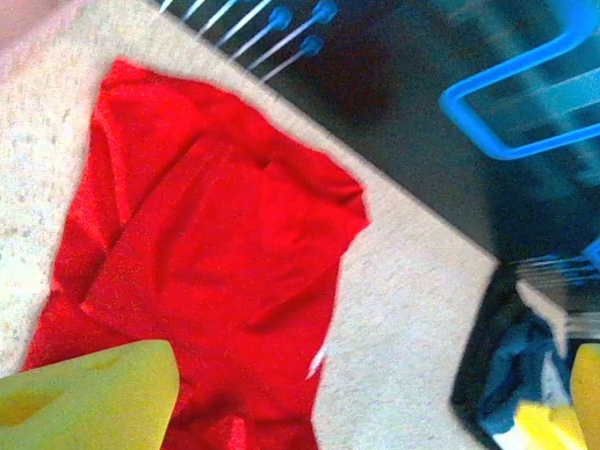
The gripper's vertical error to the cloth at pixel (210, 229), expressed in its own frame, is 0.124 m down.
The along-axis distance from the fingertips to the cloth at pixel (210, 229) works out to 0.261 m.
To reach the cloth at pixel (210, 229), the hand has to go left.
